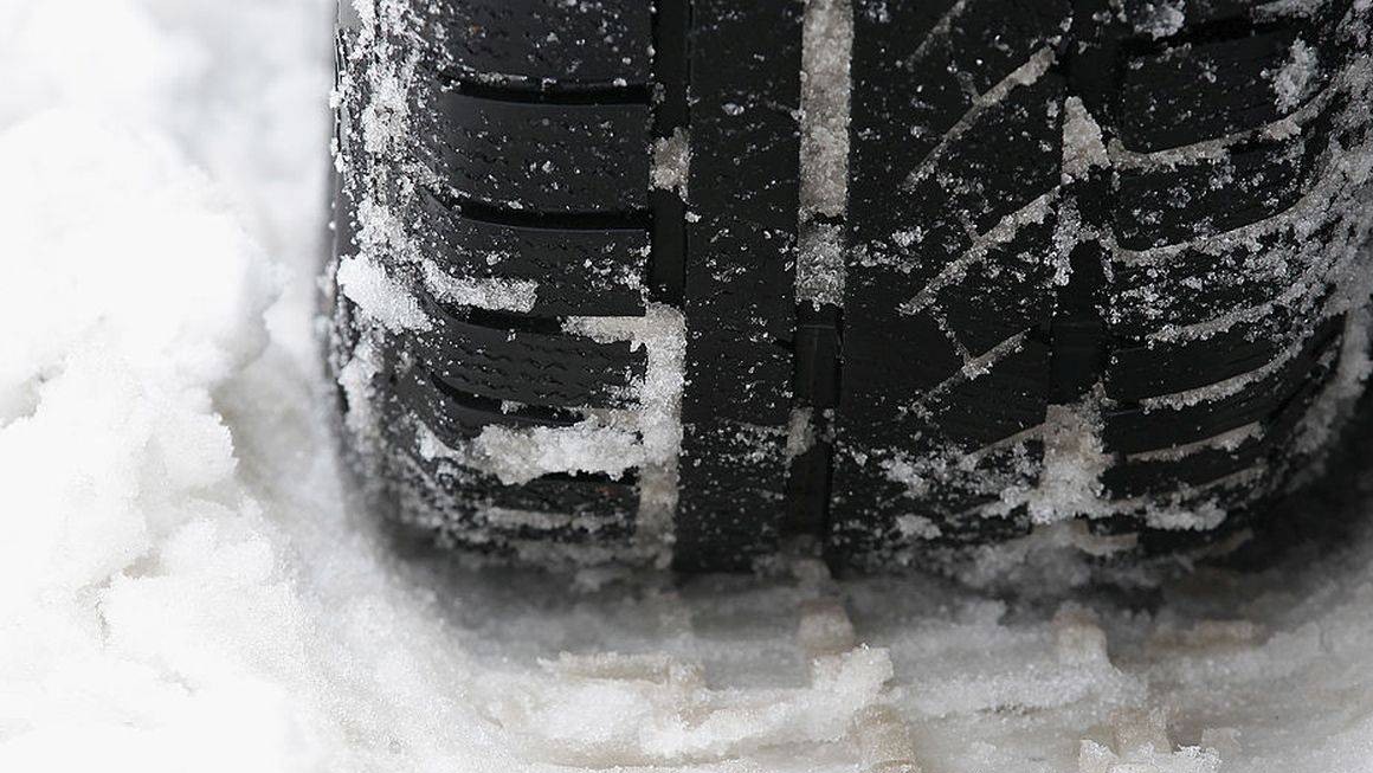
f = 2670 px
the tread block located at (1226, 275) observed depth - 0.514 metres.
the spot at (972, 251) camera distance - 0.503 metres.
closer: the spot at (958, 674) or the spot at (433, 57) - The spot at (433, 57).
d(the tread block located at (1226, 275), the spot at (433, 57)) - 0.156 metres.
the spot at (368, 169) depth from viewpoint - 0.527 metres.
measured distance the spot at (368, 169) to the spot at (972, 251) - 0.121 metres.
